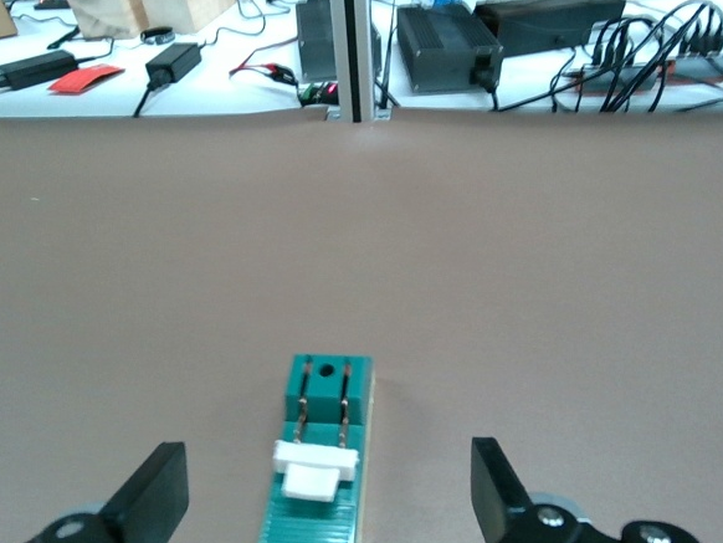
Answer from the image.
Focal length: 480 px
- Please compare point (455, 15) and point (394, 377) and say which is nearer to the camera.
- point (394, 377)
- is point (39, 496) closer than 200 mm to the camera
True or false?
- false
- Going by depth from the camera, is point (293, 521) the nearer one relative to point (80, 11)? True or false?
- true
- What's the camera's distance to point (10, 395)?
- 316 mm
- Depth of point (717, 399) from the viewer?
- 284 mm
